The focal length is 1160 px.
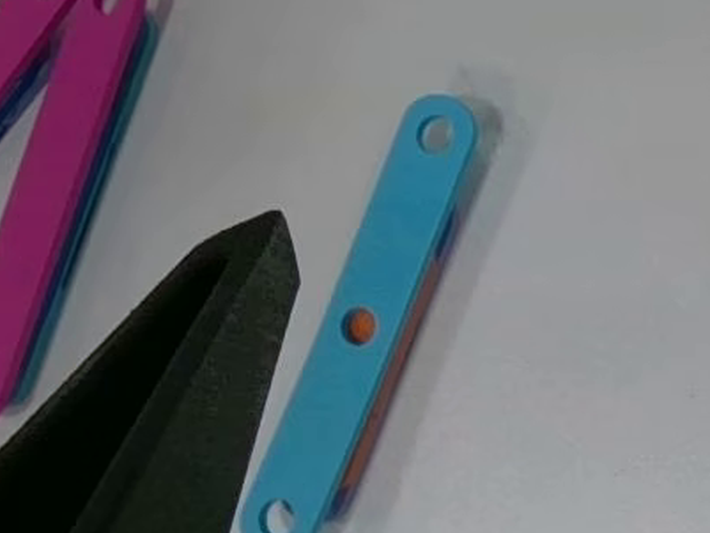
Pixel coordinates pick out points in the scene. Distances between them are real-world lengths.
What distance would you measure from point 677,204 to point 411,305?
0.068 m

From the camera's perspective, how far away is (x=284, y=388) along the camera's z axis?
0.306 m

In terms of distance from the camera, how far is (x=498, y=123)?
0.950 ft

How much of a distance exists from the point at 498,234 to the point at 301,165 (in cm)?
5.9

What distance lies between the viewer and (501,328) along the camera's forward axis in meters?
0.280

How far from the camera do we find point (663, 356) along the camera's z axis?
0.260 meters

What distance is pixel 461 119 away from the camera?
0.922 feet

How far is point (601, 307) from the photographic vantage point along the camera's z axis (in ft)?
0.882

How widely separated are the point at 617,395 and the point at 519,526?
0.127 feet

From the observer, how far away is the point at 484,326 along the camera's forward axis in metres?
0.283

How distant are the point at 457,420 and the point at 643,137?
82mm

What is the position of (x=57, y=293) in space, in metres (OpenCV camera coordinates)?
(-0.078, 0.008, 0.345)

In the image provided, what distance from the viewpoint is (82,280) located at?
0.343 metres

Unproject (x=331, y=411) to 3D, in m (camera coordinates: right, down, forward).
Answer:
(-0.004, 0.035, 0.287)

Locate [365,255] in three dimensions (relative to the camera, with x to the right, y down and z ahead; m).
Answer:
(0.004, -0.002, 0.289)

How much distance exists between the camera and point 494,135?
29.0 centimetres
